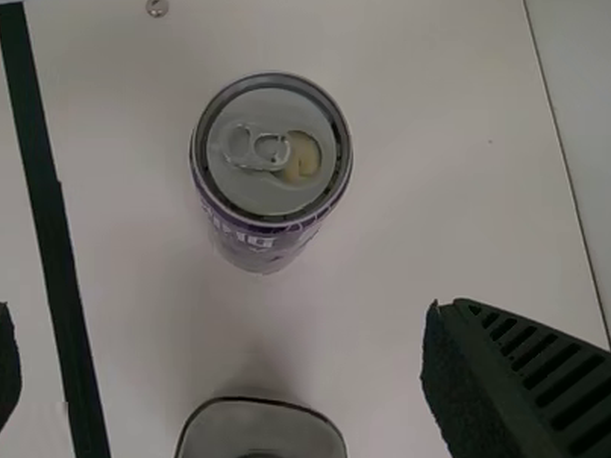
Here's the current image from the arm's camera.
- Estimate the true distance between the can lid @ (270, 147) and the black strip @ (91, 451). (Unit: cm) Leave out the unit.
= 22.1
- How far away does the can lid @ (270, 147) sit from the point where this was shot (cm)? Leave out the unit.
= 20.2
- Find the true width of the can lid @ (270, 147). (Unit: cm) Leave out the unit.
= 4.4
